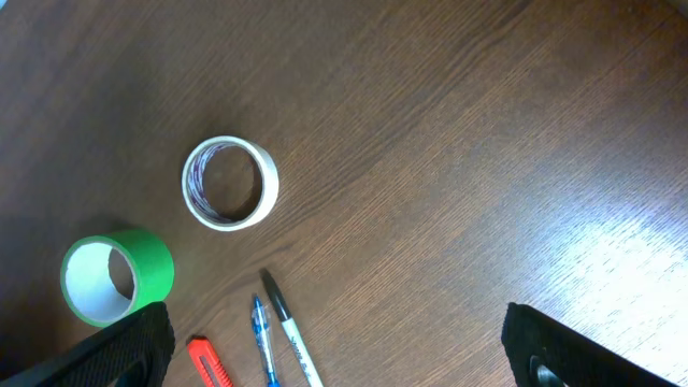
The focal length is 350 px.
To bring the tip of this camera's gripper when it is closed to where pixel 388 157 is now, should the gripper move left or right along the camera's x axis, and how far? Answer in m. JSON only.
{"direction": "right", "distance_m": 0.045}

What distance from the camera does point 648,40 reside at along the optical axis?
0.285m

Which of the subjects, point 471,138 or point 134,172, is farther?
point 134,172

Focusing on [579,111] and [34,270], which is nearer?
[579,111]

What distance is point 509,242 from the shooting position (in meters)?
0.312

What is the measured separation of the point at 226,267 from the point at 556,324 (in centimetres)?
33.2

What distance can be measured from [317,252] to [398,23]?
0.228 meters

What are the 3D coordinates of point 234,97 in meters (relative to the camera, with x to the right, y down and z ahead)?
(-0.107, -0.096, 0.350)

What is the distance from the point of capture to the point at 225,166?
35.5 cm

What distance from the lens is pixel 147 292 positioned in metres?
0.337

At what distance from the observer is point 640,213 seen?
0.959 feet

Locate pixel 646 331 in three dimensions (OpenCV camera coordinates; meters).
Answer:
(0.262, 0.119, 0.296)

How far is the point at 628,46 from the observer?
288 millimetres

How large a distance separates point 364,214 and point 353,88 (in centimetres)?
11.9

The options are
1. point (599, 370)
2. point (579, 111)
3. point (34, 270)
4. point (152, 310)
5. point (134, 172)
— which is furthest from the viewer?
point (34, 270)

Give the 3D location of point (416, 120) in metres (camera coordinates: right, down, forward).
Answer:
(0.070, -0.066, 0.321)

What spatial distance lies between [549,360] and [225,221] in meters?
0.318

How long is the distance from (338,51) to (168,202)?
235 mm

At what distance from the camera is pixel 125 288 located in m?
0.383

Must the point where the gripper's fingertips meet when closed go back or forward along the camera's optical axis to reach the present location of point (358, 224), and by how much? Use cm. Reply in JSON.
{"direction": "forward", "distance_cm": 24.0}

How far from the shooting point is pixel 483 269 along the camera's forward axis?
31.7 cm

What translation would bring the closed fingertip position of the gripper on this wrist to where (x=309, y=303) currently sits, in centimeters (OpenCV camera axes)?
(-3.1, 7.6, 25.3)

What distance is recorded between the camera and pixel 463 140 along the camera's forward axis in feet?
1.031

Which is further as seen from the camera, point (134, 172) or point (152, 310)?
point (134, 172)

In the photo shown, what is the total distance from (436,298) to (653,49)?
0.906ft

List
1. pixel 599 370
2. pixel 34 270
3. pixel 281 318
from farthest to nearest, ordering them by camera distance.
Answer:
pixel 34 270 > pixel 281 318 > pixel 599 370

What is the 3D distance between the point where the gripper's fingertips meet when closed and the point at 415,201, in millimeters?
241
